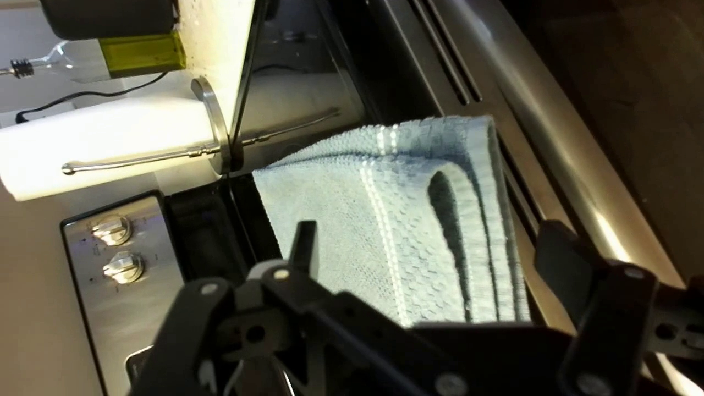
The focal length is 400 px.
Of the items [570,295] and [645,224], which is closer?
[570,295]

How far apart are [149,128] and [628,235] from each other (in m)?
0.617

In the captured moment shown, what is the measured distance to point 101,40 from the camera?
68.0cm

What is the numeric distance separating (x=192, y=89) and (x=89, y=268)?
337mm

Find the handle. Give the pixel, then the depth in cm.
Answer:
(550, 126), 23.2 cm

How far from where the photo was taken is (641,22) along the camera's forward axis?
1.887 feet

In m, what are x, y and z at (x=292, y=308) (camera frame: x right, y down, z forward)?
(-0.015, 0.027, 0.100)

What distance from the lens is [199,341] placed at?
8.8cm

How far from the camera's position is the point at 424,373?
7.1cm

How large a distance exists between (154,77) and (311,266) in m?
0.792

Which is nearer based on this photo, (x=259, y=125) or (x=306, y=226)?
(x=306, y=226)

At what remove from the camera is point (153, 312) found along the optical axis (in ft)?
2.123

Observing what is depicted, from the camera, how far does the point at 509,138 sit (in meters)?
0.270

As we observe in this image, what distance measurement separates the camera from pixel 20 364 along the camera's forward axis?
25.47 inches

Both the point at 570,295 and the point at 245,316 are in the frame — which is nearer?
the point at 245,316

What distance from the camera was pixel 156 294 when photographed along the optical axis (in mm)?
654

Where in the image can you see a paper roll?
(109, 145)

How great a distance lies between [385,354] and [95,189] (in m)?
0.837

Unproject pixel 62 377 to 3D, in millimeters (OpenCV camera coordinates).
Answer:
(-474, 290, 656)
